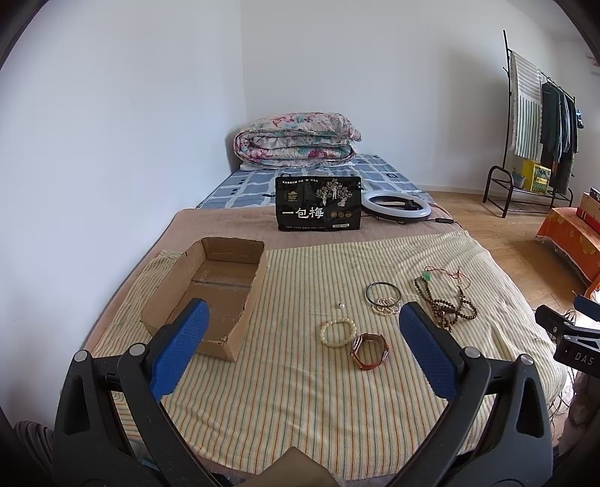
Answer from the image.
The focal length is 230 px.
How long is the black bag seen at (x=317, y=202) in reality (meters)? 0.238 m.
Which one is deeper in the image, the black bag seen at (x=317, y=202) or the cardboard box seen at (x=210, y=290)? The black bag.
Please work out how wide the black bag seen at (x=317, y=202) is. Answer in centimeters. 15.1 cm.
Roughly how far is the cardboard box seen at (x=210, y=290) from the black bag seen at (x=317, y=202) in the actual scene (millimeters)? 362 mm.
